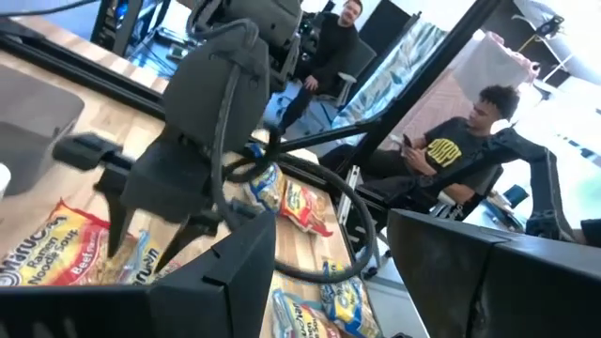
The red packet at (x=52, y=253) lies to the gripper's left.
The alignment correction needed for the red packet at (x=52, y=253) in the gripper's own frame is 0.26 m left and 0.12 m down.
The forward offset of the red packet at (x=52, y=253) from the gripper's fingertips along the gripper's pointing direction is 0.16 m.
